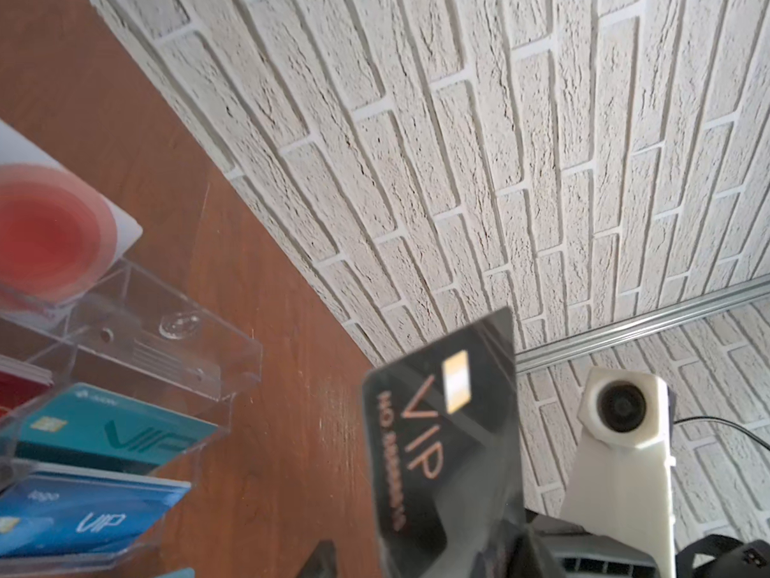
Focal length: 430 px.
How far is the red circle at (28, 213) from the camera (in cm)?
15.1
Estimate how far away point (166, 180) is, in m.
0.394
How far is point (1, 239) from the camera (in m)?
0.152
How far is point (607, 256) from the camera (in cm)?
74.5
